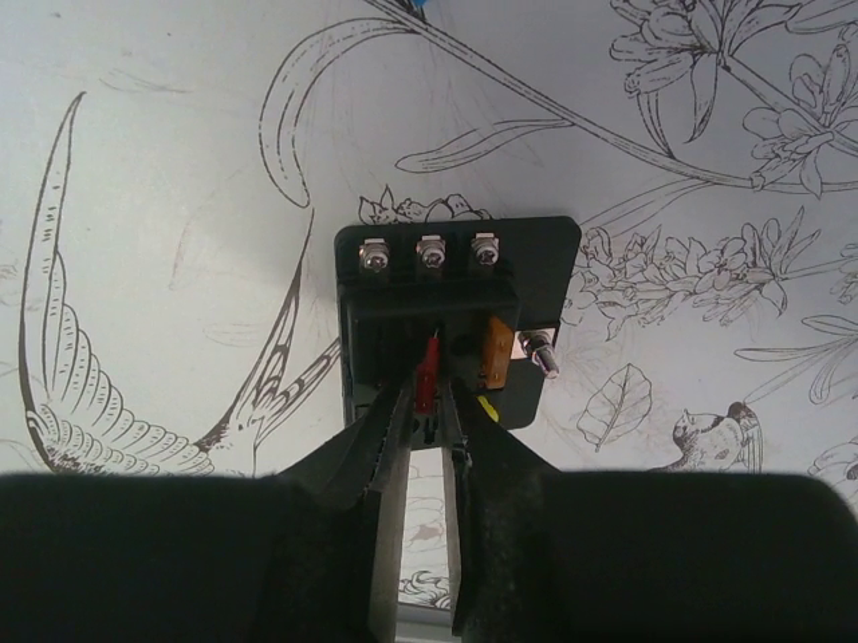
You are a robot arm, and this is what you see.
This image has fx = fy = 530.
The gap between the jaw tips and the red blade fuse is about 1.0 cm.
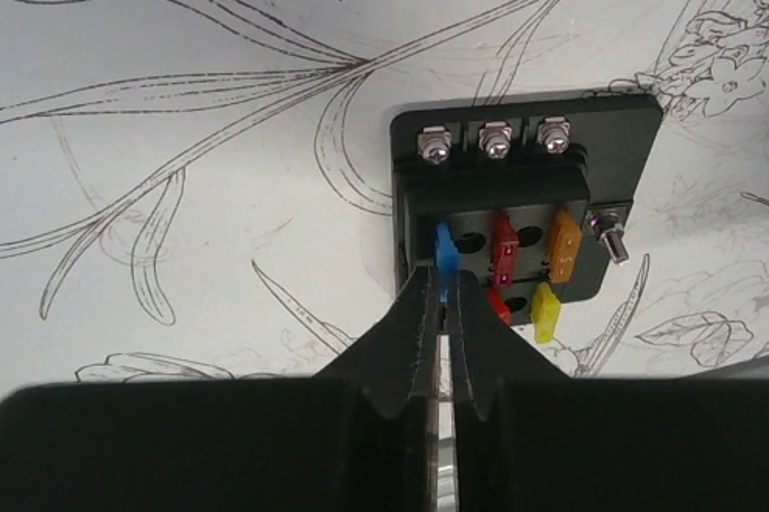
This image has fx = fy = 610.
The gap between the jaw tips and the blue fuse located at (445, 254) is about 0.9 cm.
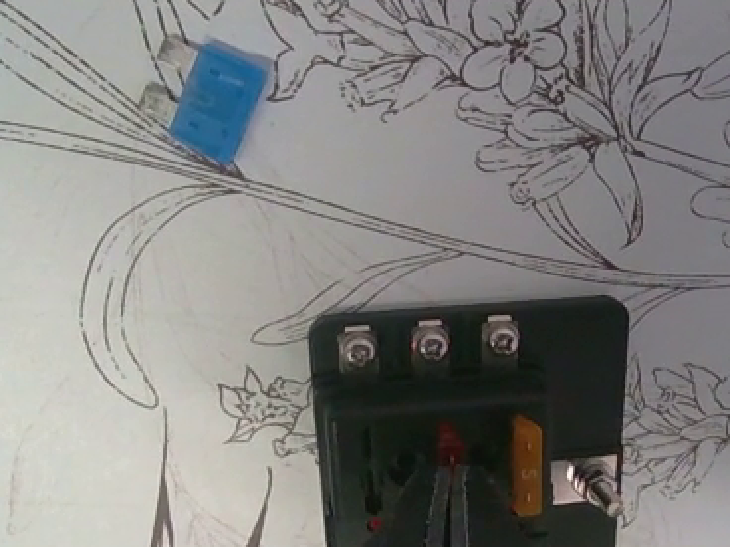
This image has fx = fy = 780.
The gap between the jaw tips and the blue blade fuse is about 8.4 cm.
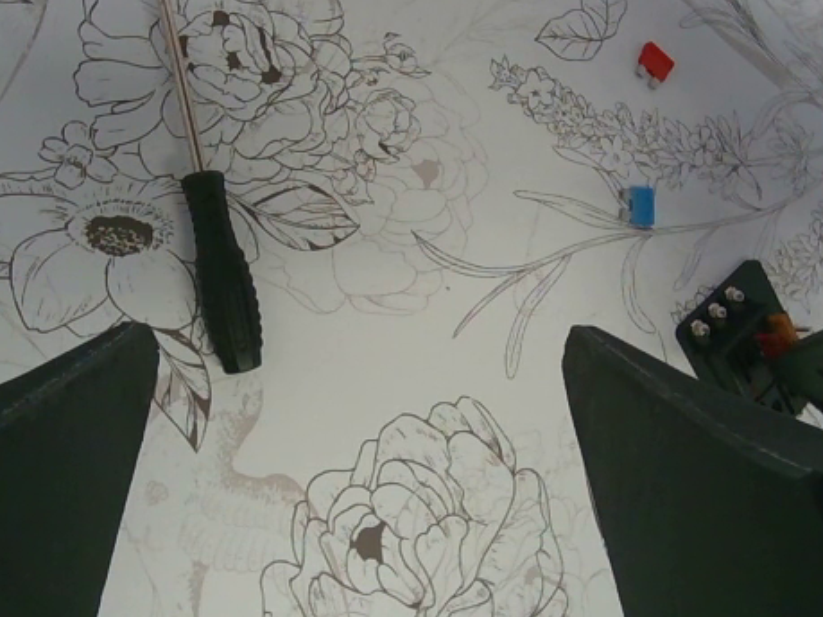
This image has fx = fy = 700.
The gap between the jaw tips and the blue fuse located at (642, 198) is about 24.8 cm.
